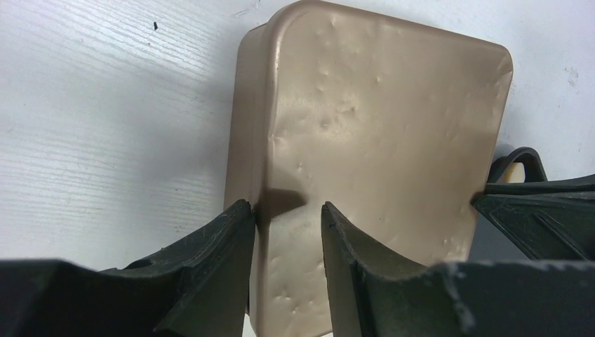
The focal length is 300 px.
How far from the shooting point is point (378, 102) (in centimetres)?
15.8

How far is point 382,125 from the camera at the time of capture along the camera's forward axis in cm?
16.2

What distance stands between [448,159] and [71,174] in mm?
227

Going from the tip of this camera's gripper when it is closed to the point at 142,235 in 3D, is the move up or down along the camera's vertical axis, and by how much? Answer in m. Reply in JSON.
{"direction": "down", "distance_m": 0.025}

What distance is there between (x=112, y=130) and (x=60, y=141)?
2.6 cm

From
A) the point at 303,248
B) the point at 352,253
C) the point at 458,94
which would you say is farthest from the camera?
the point at 458,94

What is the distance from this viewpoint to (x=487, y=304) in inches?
1.19

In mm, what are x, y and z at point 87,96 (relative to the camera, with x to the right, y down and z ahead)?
(-116, -42, 167)

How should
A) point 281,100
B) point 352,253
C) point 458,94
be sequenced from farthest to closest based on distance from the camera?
point 458,94 → point 281,100 → point 352,253

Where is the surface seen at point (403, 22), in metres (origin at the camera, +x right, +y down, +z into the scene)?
(0.055, -0.077, 0.154)

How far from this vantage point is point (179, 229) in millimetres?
209

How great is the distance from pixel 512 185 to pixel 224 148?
0.215 m

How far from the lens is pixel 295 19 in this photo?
5.12 inches

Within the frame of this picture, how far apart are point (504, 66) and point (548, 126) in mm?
256

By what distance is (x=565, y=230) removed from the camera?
199 millimetres

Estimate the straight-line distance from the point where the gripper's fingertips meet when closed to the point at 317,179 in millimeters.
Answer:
21

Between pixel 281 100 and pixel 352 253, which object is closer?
pixel 352 253

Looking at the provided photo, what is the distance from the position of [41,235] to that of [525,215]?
1.014ft

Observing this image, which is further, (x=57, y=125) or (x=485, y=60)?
(x=485, y=60)

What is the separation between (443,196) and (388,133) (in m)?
0.067

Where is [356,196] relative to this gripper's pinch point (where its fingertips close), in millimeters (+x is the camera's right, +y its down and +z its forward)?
(38, -4, 16)

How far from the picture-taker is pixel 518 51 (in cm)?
31.3

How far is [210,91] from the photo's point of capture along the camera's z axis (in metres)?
0.194

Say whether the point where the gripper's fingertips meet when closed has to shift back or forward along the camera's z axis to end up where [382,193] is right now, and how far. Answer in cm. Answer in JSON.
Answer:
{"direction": "forward", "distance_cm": 2.4}

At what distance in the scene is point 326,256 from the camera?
0.120 meters

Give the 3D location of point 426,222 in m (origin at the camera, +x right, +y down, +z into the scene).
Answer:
(0.085, 0.033, 0.196)
